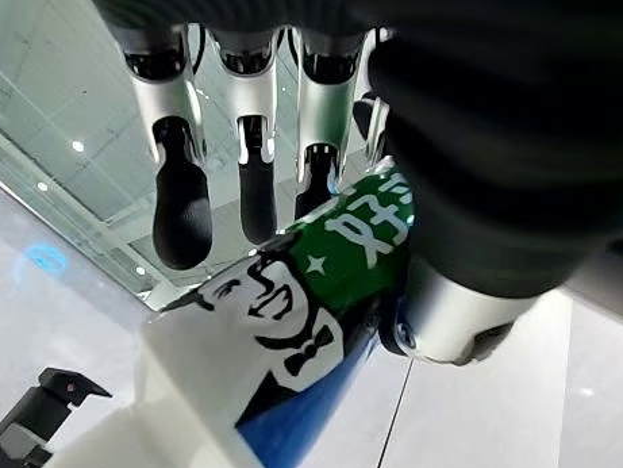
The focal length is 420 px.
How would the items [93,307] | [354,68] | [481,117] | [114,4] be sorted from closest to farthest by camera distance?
[481,117]
[114,4]
[354,68]
[93,307]

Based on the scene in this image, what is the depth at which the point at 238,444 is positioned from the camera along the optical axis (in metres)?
0.066

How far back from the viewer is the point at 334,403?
0.081 meters

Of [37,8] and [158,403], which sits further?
[37,8]

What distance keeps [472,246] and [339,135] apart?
3.93 inches

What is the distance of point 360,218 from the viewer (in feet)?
0.305

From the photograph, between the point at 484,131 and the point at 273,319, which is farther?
the point at 273,319

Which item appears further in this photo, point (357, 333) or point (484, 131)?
point (357, 333)

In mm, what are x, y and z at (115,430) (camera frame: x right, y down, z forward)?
(-34, 35, 72)

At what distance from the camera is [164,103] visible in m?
0.131

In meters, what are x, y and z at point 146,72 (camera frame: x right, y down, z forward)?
(-0.047, -0.046, 0.121)

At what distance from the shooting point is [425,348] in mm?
86

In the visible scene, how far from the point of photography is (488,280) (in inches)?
2.64

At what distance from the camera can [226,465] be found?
0.215ft

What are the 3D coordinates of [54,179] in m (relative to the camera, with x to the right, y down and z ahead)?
(-0.363, -0.077, 0.598)

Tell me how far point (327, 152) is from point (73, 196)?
0.569 m

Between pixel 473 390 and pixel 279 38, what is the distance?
3.544ft

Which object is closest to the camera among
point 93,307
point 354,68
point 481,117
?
point 481,117

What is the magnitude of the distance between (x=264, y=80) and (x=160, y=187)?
0.172 ft

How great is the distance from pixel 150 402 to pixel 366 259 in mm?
48

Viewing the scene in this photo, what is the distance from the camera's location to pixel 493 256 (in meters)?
0.063

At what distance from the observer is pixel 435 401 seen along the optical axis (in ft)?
3.049

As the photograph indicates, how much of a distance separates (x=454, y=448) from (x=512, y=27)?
42.58 inches
